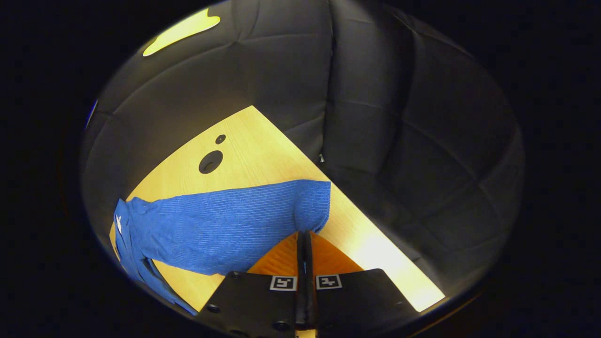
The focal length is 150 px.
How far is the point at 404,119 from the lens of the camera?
0.349 metres

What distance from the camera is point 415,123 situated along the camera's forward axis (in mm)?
320

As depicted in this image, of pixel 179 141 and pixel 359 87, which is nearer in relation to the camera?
pixel 179 141

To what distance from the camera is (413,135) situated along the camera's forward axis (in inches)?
13.73

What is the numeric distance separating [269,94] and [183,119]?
0.238 meters

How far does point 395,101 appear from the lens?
13.30 inches

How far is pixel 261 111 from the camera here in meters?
0.390

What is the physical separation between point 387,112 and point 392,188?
1.106 ft

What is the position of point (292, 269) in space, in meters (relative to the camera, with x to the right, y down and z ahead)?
(-0.006, 0.070, 0.078)

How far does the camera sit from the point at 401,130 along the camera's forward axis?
0.382m

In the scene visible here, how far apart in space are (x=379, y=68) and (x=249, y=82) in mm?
356

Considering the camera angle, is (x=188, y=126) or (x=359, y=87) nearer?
(x=188, y=126)

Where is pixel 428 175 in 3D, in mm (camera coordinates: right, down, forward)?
(400, 10, 352)

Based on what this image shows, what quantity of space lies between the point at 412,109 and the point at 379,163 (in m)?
0.302

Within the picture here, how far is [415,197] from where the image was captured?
0.431m

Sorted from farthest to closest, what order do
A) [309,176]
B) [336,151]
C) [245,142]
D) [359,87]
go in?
[336,151], [359,87], [245,142], [309,176]

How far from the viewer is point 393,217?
504 mm

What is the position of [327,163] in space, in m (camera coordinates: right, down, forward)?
(0.128, -0.053, 0.738)

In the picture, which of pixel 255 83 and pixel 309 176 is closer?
pixel 309 176

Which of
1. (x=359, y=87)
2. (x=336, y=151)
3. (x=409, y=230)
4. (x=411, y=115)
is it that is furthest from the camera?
(x=336, y=151)

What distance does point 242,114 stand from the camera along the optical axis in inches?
13.12

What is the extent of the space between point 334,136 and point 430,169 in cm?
39.5

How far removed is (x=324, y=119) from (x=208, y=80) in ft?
1.509
